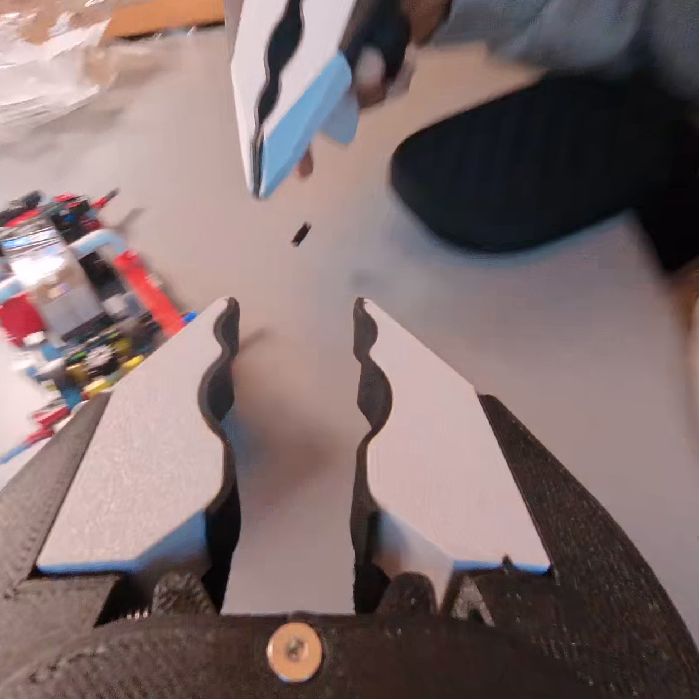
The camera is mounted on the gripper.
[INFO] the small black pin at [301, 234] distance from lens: 282mm
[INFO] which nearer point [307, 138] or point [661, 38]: Point [307, 138]
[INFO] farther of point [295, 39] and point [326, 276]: Point [326, 276]
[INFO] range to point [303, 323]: 251mm
